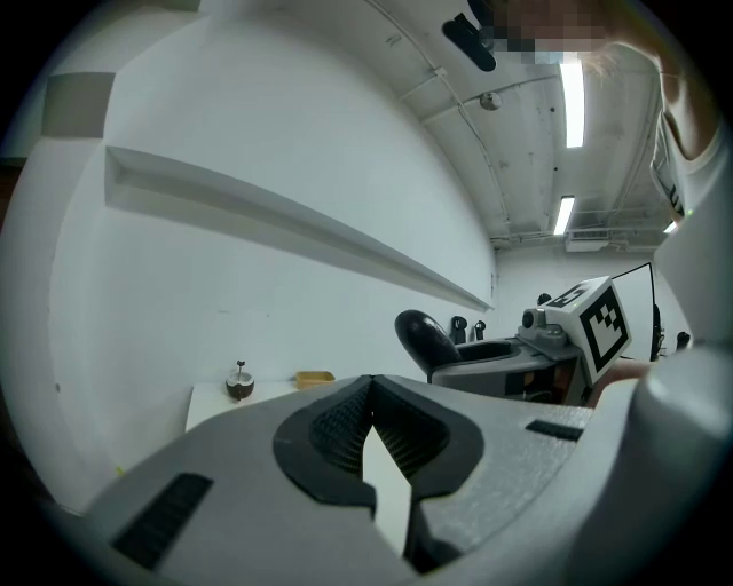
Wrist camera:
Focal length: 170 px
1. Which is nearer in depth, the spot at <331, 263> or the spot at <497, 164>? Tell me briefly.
It looks like the spot at <331, 263> is nearer.
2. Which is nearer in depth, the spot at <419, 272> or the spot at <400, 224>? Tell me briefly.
It looks like the spot at <400, 224> is nearer.
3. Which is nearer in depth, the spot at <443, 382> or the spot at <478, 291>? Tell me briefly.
It looks like the spot at <443, 382> is nearer.
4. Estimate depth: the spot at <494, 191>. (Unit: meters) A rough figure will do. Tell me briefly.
Roughly 2.3 m from the viewpoint.
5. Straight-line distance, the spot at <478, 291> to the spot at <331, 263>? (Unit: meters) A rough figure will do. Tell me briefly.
I get 2.5 m.
